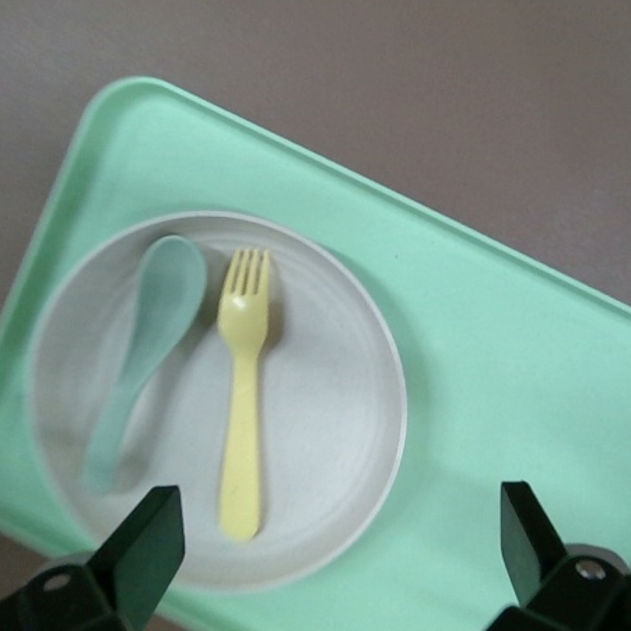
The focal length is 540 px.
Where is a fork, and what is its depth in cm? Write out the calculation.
Position in the image: (242, 319)
Opposite edges: (236, 539), (244, 249)
Size in the image = sqrt((244 - 236)^2 + (539 - 249)^2) = 290 px
Physical size: about 16.0 cm
Depth = focal length * physical size / size in the image = 540 * 16.0 / 290 = 29.8 cm
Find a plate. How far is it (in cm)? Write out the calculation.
Position in the image: (333, 386)
Opposite edges: (45, 310), (390, 485)
Size in the image = sqrt((390 - 45)^2 + (485 - 310)^2) = 387 px
Physical size: about 19.7 cm
Depth = focal length * physical size / size in the image = 540 * 19.7 / 387 = 27.5 cm
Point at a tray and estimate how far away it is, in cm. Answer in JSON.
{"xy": [544, 382], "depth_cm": 28.8}
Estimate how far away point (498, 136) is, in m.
0.28
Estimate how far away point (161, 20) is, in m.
0.29
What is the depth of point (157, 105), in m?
0.29
